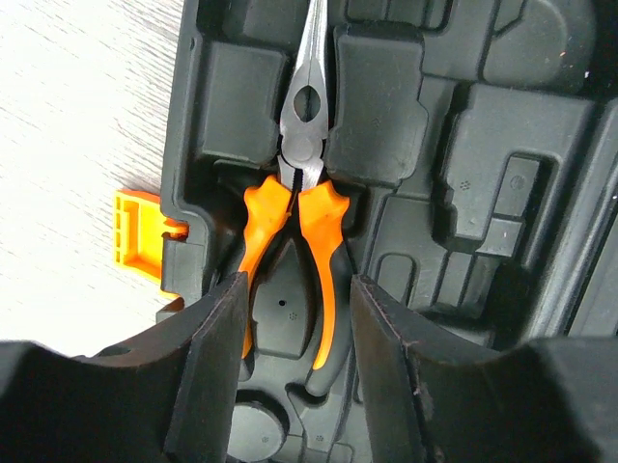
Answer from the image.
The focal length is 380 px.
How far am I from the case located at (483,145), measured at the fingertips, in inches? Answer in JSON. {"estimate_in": 3.3}
